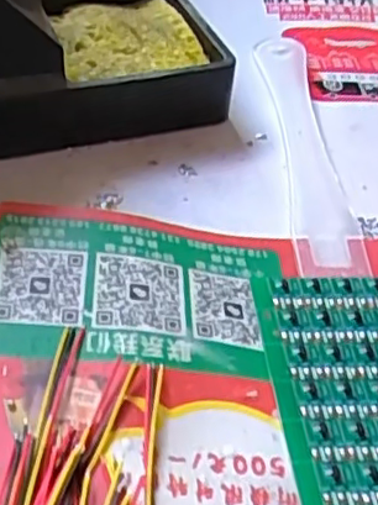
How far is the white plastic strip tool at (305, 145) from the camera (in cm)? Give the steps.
Edges: (286, 38), (335, 274)
Real size across the view ≈ 8.3 cm
Size in pixels = sqrt((335 - 286)^2 + (274 - 38)^2) = 241 px
Focal length ≈ 730 px
Distance = focal length * real size / size in pixels = 730 * 8.3 / 241 = 25.1 cm
